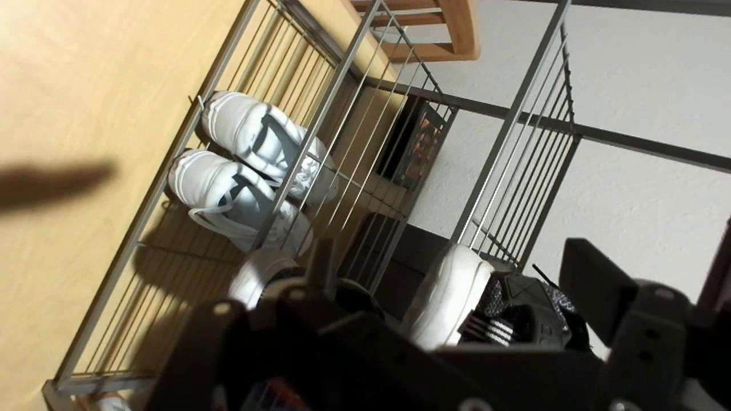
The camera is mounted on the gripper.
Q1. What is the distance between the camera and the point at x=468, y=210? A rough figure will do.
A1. 35cm.

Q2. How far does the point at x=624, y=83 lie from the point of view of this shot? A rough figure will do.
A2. 102cm.

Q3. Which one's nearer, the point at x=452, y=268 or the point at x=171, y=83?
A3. The point at x=452, y=268.

